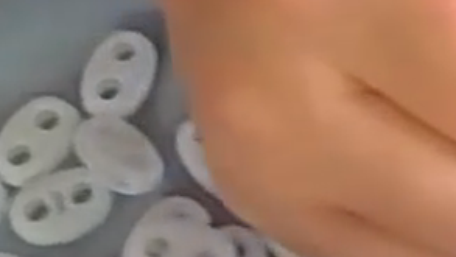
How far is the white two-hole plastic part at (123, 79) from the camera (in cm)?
24.5
